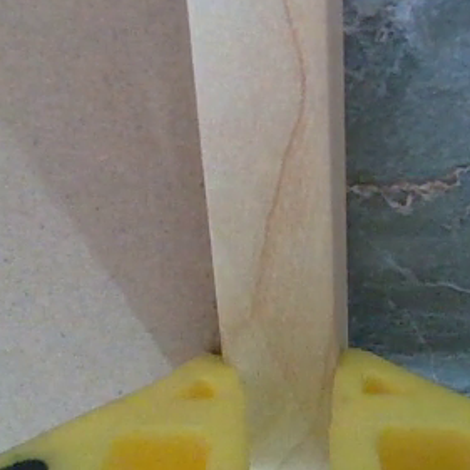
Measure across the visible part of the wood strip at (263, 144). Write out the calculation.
True span: about 1.7 cm
Edge pixels: (202, 146), (342, 143)
Span in pixels = sqrt((342 - 202)^2 + (146 - 143)^2) = 140 px
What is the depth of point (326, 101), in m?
0.076
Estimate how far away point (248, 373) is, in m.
0.085
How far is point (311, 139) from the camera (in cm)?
7.8
